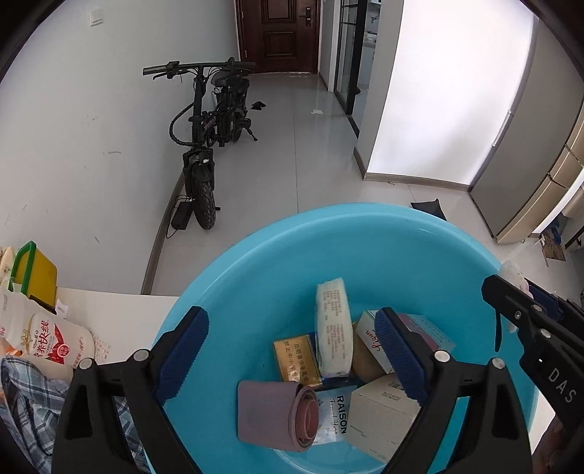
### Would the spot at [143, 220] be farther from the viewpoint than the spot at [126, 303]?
Yep.

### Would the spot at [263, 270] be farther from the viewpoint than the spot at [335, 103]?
Nope.

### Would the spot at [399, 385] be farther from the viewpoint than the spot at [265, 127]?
Nope.

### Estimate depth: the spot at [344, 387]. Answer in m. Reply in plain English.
From the lens, the spot at [344, 387] is about 0.170 meters away.

